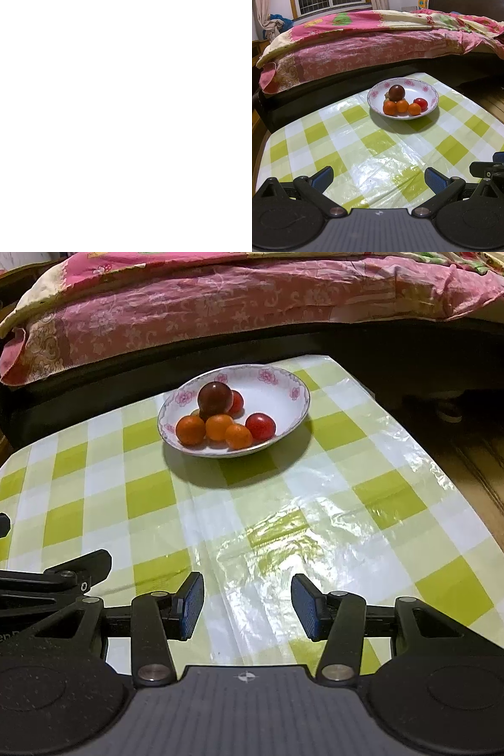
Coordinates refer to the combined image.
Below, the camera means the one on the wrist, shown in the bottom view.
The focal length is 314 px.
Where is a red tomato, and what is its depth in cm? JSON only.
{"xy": [260, 426], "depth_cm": 32.8}
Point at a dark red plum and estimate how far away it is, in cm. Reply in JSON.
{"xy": [215, 397], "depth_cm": 33.7}
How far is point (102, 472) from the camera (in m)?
0.363
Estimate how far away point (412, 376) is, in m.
0.510
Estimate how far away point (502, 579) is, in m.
0.203
